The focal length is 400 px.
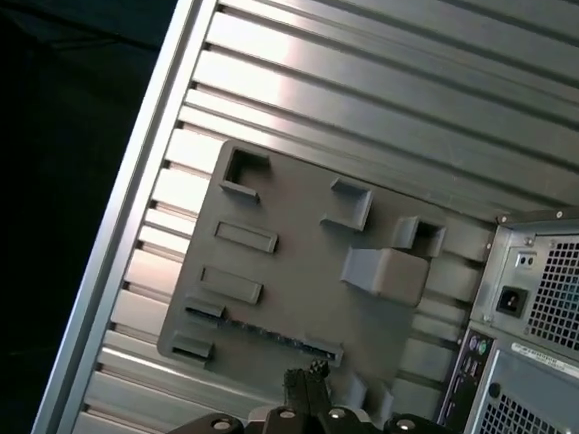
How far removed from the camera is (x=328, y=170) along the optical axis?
0.371 metres

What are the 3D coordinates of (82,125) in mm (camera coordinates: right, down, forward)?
(-627, -277, 1186)

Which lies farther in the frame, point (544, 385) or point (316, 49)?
point (316, 49)

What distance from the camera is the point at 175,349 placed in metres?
0.337

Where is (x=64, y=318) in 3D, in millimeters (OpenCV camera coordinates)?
(-674, 304, 1151)

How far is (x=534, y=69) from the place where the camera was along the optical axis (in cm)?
39.3

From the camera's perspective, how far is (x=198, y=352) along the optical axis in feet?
1.087

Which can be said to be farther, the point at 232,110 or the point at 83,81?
the point at 83,81

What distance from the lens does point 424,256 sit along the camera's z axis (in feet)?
1.213

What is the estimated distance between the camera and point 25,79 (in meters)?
1.186

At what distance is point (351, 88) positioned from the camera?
0.385 metres

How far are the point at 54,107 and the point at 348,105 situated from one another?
113.5cm

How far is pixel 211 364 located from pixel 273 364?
5.7 centimetres

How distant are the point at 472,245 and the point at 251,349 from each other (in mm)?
230

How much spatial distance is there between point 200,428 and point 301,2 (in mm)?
393

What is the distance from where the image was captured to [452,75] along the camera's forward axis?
1.278 feet

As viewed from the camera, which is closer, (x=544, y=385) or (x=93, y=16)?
(x=544, y=385)
